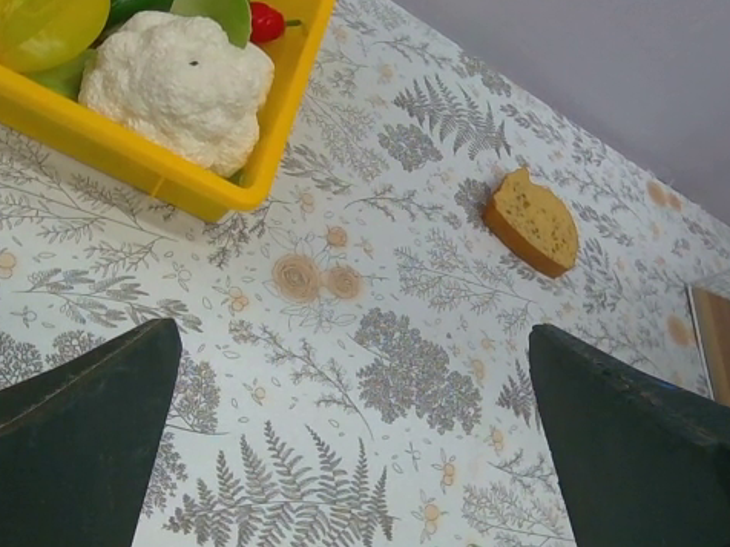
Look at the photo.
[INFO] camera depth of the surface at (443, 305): 52.2 cm
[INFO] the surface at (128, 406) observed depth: 11.9 cm
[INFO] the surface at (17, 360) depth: 33.3 cm
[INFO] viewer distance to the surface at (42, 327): 34.6 cm
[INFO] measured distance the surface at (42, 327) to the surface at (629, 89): 68.7 cm
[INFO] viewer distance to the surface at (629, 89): 72.9 cm
